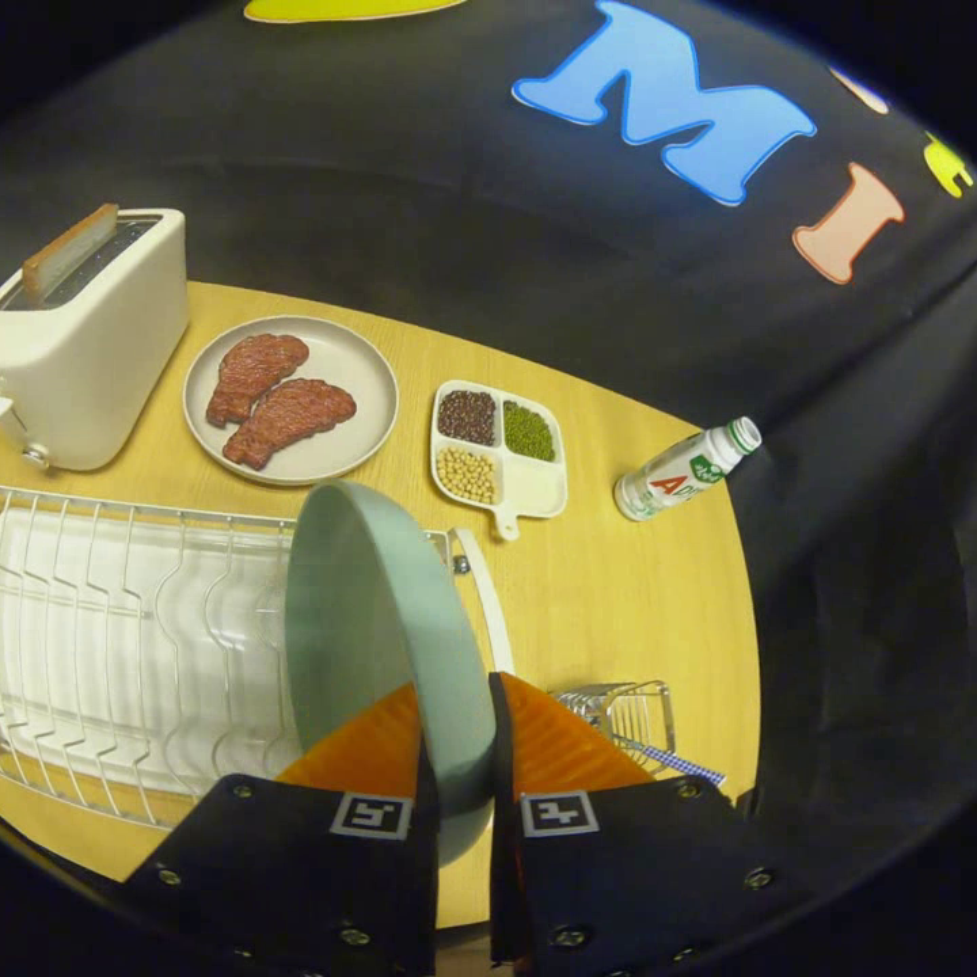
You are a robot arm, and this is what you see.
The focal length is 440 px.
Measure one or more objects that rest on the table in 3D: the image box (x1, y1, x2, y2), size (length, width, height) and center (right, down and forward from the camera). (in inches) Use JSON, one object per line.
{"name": "white divided dish", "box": [429, 380, 567, 540], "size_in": [7.6, 5.6, 0.7], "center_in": [0.6, -1.5, 18.1]}

